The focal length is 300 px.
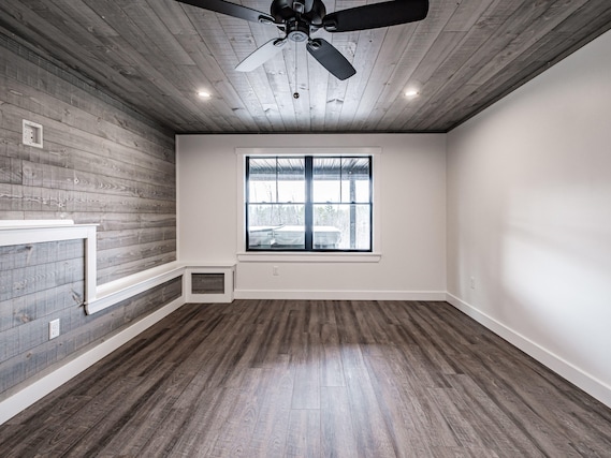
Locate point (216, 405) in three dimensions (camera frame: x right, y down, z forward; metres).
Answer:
(-0.58, 1.15, 1.98)

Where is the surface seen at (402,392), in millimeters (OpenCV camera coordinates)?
(684, 1153, 2128)

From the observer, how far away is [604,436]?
1.68 meters

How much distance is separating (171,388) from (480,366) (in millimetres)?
2423

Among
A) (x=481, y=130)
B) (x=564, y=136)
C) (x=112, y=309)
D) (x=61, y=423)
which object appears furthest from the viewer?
(x=481, y=130)

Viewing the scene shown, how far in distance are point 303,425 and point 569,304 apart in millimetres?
2157

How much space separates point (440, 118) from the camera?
3755 mm

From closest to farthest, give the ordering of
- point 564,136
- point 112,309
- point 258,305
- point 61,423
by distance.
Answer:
point 61,423 < point 564,136 < point 112,309 < point 258,305

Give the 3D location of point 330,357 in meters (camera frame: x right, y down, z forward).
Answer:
(0.22, 1.13, 2.65)

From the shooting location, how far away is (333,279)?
443 cm

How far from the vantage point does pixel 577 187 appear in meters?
2.20

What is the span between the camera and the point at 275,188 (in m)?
4.58

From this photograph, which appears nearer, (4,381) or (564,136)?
(4,381)

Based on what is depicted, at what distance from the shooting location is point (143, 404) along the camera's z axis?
6.54 ft

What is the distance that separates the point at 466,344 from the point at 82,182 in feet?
12.4

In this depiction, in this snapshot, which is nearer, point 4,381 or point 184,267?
point 4,381

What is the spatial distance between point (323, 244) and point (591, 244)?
3003mm

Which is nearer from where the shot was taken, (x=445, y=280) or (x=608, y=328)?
(x=608, y=328)

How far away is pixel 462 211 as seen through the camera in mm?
3882

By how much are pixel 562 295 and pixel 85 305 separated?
12.5 feet

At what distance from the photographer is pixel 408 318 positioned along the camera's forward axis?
3.65m

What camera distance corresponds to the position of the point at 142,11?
1.82 m

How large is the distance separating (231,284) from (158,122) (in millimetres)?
2350
